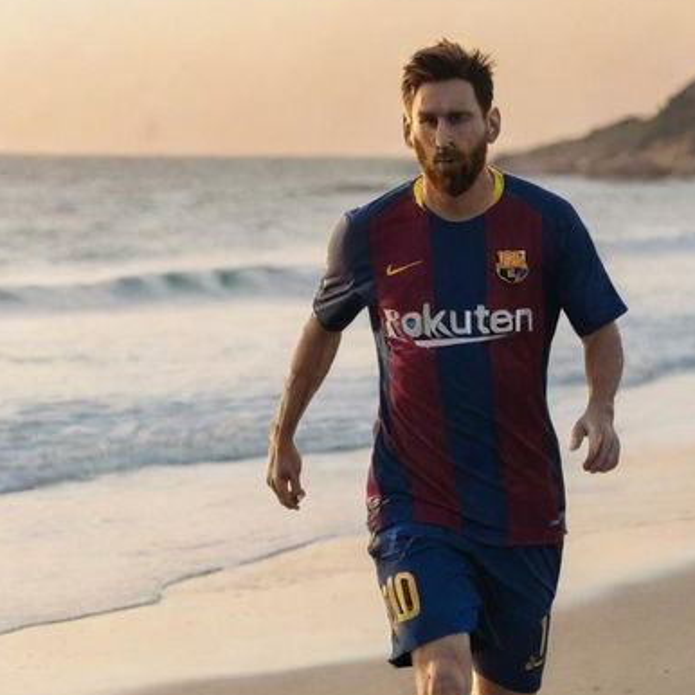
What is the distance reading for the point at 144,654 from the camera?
7.13 meters

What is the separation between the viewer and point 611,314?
4.53 m

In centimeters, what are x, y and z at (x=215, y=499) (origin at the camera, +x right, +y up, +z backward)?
(-71, -81, -1067)

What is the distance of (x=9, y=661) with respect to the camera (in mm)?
7040

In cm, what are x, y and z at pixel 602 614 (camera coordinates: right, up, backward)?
(96, -100, -749)

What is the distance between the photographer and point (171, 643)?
729cm

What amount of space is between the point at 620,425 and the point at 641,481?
2.64 metres

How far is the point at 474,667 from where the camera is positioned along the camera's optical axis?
4.81 metres

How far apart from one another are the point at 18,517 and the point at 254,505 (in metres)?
1.24

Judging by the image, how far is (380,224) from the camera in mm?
4581

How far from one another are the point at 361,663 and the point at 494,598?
2.30 meters

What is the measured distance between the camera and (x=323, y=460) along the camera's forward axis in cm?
1211

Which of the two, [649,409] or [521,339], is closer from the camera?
[521,339]

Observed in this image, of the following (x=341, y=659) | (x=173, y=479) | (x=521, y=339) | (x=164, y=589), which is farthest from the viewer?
(x=173, y=479)

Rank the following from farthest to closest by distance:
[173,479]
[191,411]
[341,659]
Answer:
[191,411] > [173,479] > [341,659]

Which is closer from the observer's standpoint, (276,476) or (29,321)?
(276,476)

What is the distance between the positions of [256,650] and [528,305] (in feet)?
9.78

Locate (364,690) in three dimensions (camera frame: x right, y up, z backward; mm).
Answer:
(56, -1108, -6429)

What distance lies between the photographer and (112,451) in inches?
481

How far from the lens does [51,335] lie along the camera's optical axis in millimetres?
22439

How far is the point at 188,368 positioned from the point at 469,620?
1319cm

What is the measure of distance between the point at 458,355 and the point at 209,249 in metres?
39.2

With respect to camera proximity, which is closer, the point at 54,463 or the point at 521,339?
the point at 521,339
